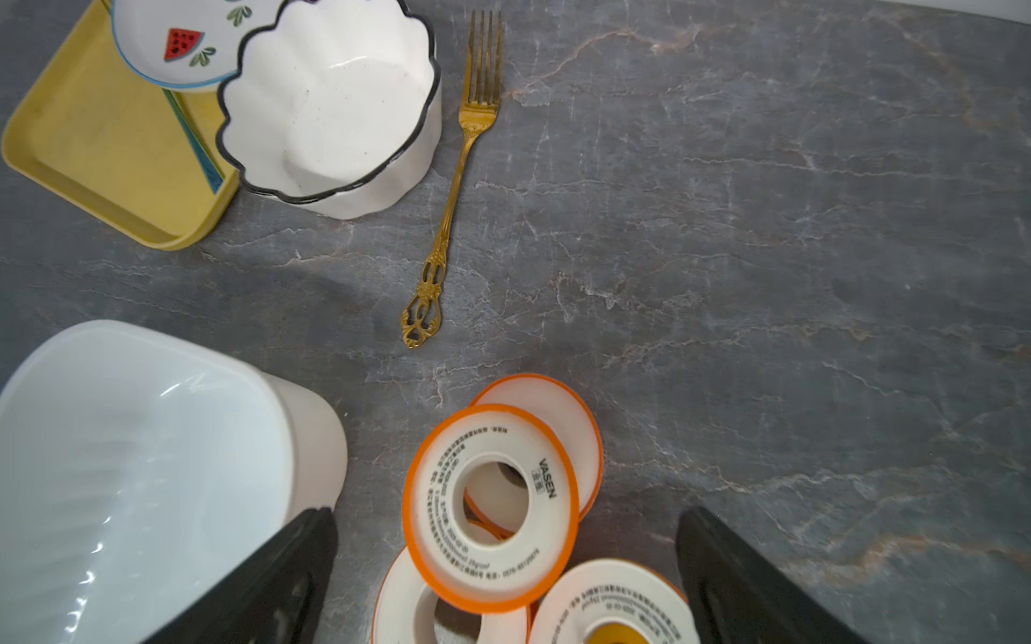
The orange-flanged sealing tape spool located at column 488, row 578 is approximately 69 millimeters in width.
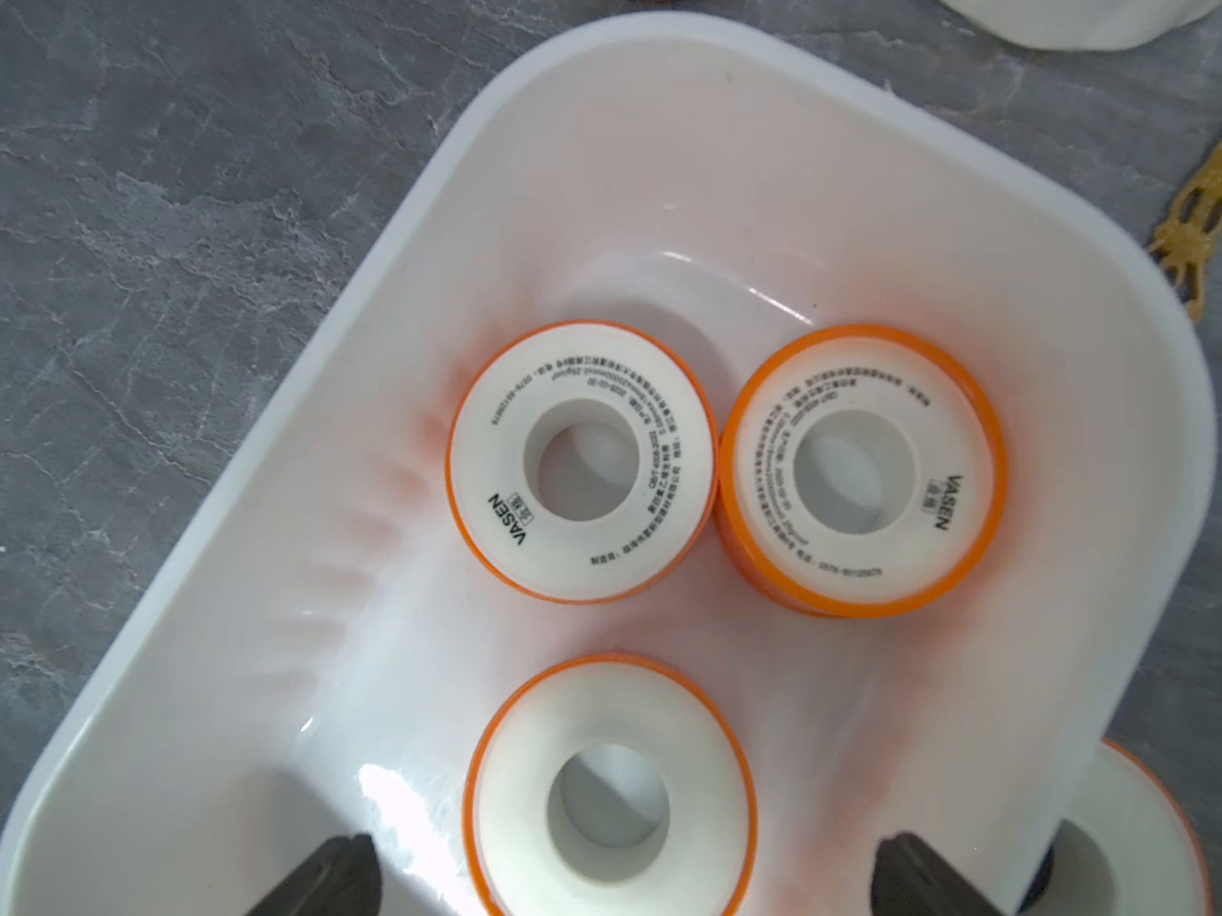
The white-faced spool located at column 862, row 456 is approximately 71 millimeters in width.
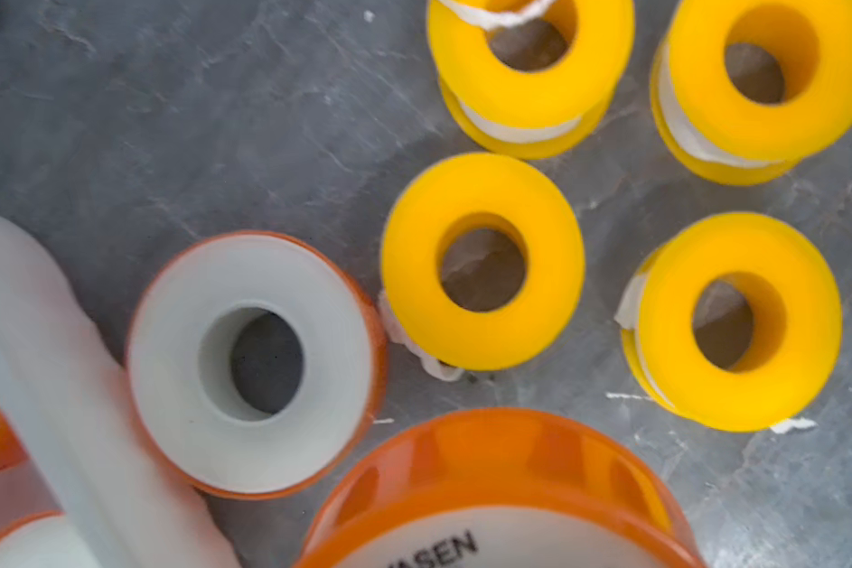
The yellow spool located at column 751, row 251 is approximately 61 millimeters in width.
